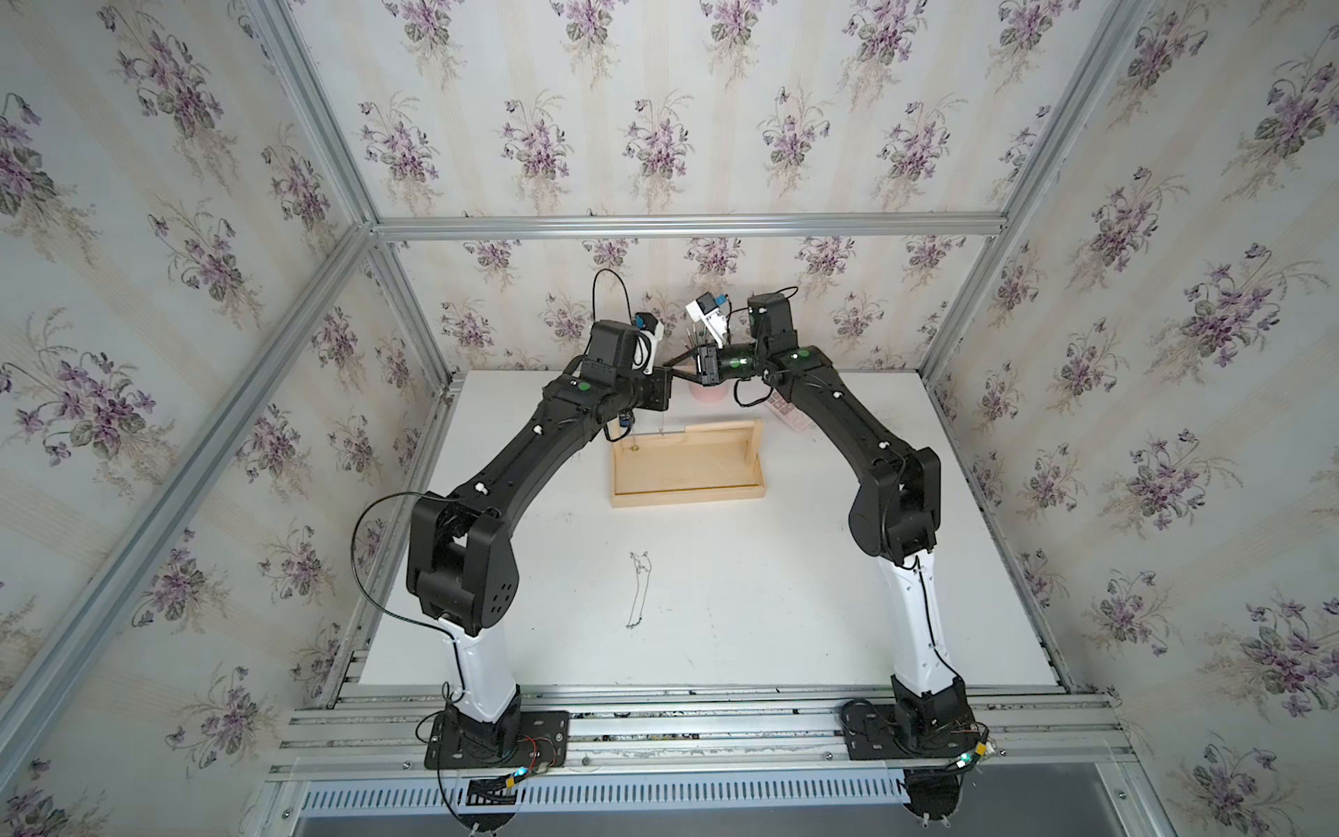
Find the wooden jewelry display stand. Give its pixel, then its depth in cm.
(722, 464), 106.3 cm
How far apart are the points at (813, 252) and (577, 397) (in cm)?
66.8
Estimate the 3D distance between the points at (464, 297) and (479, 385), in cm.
21.7
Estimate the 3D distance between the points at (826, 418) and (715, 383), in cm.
19.6
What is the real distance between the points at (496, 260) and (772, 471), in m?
0.715
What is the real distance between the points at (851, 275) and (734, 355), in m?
0.446
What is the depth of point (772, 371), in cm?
73.5
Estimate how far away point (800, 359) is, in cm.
74.0
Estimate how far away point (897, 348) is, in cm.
124.1
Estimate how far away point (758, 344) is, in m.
0.775
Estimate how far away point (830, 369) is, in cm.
71.9
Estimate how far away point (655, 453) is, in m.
1.073
